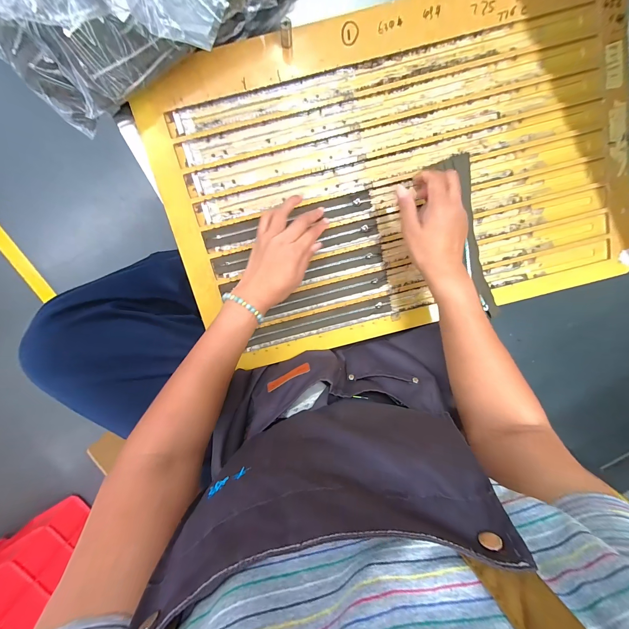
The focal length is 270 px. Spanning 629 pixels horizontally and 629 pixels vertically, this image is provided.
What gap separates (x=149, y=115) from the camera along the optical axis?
0.38 metres

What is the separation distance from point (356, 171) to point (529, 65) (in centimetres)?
28.8

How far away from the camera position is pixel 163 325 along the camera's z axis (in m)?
0.42

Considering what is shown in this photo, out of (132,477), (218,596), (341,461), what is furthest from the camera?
(132,477)

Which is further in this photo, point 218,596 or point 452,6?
point 452,6

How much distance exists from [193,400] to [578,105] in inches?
26.58

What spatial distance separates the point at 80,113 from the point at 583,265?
78.0 cm

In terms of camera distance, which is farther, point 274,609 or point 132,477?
point 132,477

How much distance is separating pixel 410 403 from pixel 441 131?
401mm

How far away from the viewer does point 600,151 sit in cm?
41.0

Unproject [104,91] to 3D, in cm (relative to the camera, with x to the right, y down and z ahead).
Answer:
(-25.9, -27.5, 33.3)

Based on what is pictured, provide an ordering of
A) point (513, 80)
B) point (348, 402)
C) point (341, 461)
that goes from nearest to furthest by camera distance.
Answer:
point (341, 461) < point (348, 402) < point (513, 80)

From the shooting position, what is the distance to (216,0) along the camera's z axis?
0.31m

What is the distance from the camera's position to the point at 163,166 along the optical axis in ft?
1.27

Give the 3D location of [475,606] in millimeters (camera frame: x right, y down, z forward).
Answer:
(89, 161, 149)

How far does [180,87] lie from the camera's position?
375 mm

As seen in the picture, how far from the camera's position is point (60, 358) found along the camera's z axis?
0.34 m

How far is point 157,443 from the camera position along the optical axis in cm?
27.3

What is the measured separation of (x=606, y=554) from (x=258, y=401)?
13.51 inches

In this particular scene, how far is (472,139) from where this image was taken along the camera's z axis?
0.41m

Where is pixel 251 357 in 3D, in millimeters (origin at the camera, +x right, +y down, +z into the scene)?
(-102, 70, 438)

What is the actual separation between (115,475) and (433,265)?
409 mm

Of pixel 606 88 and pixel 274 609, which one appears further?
pixel 606 88
